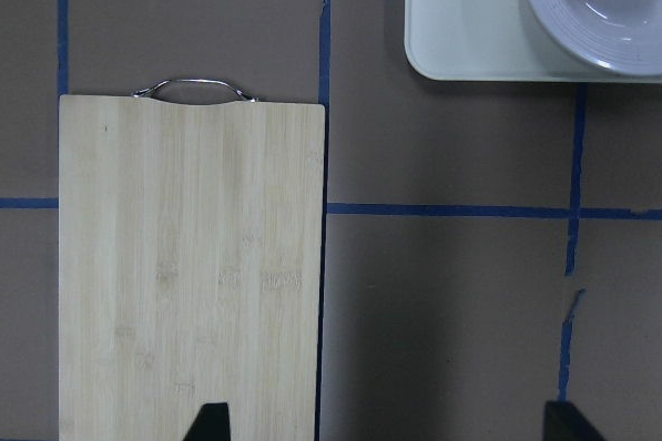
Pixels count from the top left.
### Quick one: lateral offset from the jaws to the bamboo cutting board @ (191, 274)?
[1] 15 cm to the left [2] 15 cm to the right
1

### Along the gripper's forward direction, how far do the fingertips have left to the bamboo cutting board?
[1] 31 cm [2] 20 cm
1

